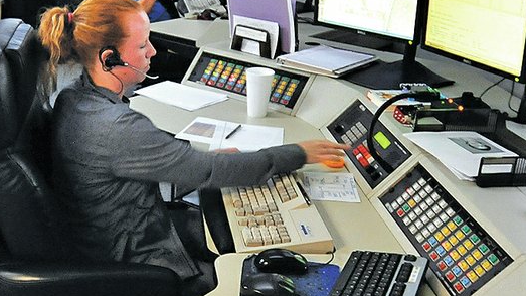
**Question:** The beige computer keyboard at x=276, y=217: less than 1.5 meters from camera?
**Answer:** No.

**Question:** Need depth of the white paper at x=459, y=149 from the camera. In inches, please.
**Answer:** 88.9 inches.

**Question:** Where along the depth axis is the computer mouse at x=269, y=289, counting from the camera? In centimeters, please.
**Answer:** 200.1 centimeters.

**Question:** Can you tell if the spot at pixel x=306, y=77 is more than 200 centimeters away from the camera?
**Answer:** Yes.

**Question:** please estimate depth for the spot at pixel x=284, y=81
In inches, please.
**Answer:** 121.1 inches.

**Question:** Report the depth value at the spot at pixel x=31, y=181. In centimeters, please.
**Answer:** 214.6 centimeters.

